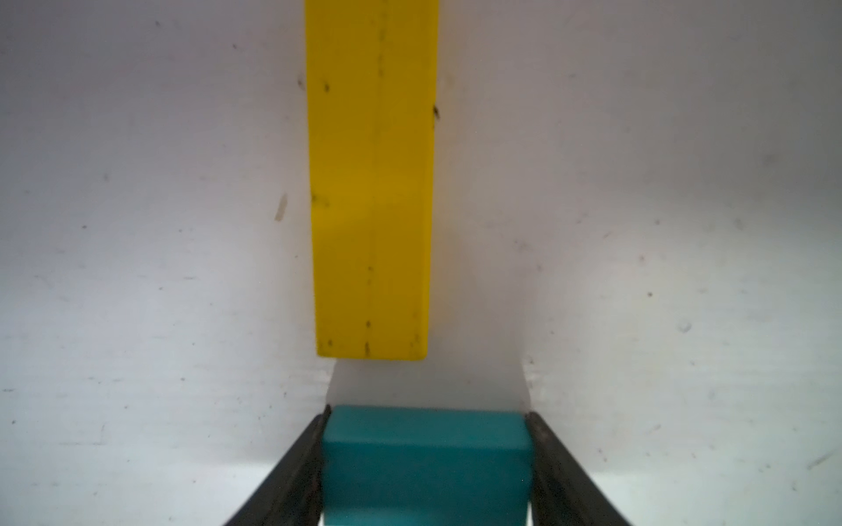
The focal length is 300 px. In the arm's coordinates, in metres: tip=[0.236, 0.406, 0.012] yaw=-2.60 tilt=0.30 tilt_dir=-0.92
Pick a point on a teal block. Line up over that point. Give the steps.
Teal block: pixel (426, 459)
Going straight down, the gripper lands at: (422, 429)
Offset right in the picture ≈ 0.002 m
Offset up in the picture ≈ 0.005 m (measured parallel to the ground, though from here the point appears below the landing spot)
Picture right, in the arm's axes = (cos(yaw), sin(yaw)) = (cos(-2.60), sin(-2.60)) = (-0.857, -0.516)
Picture up, in the arm's axes = (-sin(yaw), cos(yaw)) = (0.516, -0.857)
Move = offset right × picture right + offset up × picture up = 0.002 × (-0.857, -0.516) + 0.005 × (0.516, -0.857) = (0.001, -0.005) m
New position = tip + move = (0.236, 0.406) + (0.001, -0.005) = (0.237, 0.401) m
Length of the move = √(0.001² + (-0.005)²) = 0.005 m
Lined up before moving (within 0.02 m)? 0.005 < 0.02, so yes
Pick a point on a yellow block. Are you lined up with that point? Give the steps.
Yellow block: pixel (372, 181)
Going straight down, the gripper lands at: (422, 429)
Offset right in the picture ≈ -0.012 m
Offset up in the picture ≈ 0.071 m
Picture right, in the arm's axes = (cos(yaw), sin(yaw)) = (cos(-2.60), sin(-2.60)) = (-0.857, -0.516)
Picture up, in the arm's axes = (-sin(yaw), cos(yaw)) = (0.516, -0.857)
Move = offset right × picture right + offset up × picture up = -0.012 × (-0.857, -0.516) + 0.071 × (0.516, -0.857) = (0.047, -0.055) m
New position = tip + move = (0.236, 0.406) + (0.047, -0.055) = (0.283, 0.351) m
Length of the move = √(0.047² + (-0.055)²) = 0.072 m
Lined up (within 0.02 m)? 0.072 ≥ 0.02, so no
